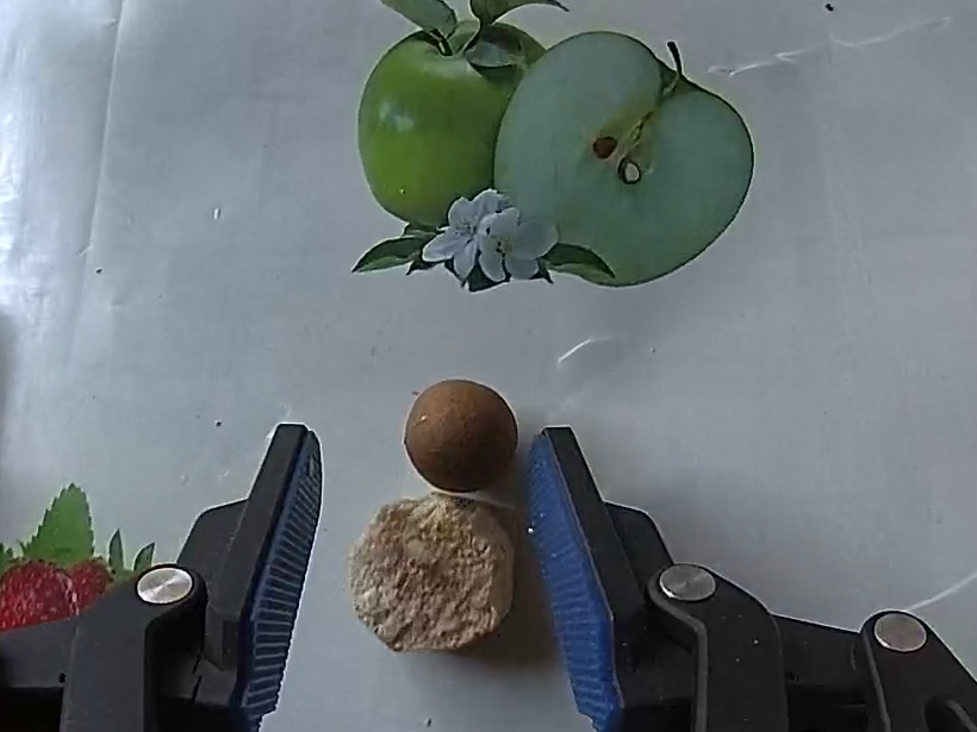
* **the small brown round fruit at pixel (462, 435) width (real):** 0.020 m
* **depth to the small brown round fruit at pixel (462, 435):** 0.128 m
